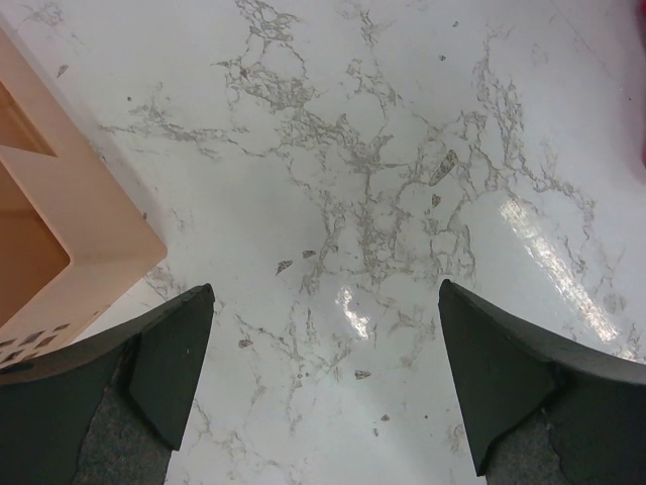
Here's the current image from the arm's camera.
camera to the spot at <191, 263> distance pls
a) 287 mm b) 153 mm
Answer: a) 287 mm
How much distance separates the camera from the spot at <284, 353>?
a) 278 mm b) 155 mm
Answer: a) 278 mm
depth of the spot at <183, 102>
a) 73 mm b) 37 mm c) 144 mm d) 285 mm
Answer: d) 285 mm
What's the range from the camera to the spot at <367, 161>?
a) 125 mm b) 265 mm
Answer: b) 265 mm
depth from camera for the spot at <406, 117>
a) 165 mm b) 648 mm c) 260 mm d) 411 mm
Answer: c) 260 mm
what depth is the spot at <339, 196> at
a) 2714 mm b) 581 mm c) 269 mm d) 1255 mm
Answer: c) 269 mm
Depth reading at the spot at <604, 324>?
a) 145 mm b) 245 mm
Answer: b) 245 mm
Estimate the distance that separates the spot at <339, 196> and the spot at <191, 263>.
a) 118 mm b) 525 mm c) 56 mm d) 249 mm
Answer: a) 118 mm
